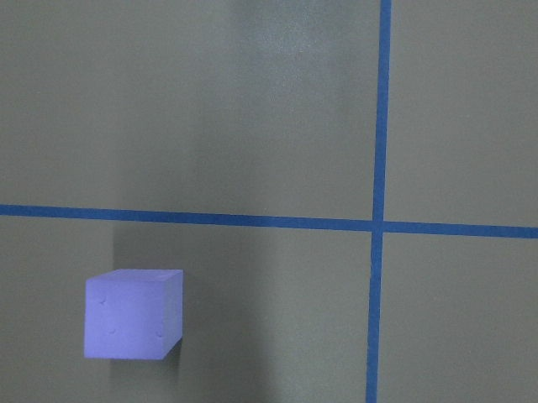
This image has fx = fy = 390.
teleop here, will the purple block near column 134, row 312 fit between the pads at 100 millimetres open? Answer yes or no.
Yes
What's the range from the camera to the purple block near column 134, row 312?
It's 29.5 centimetres away.
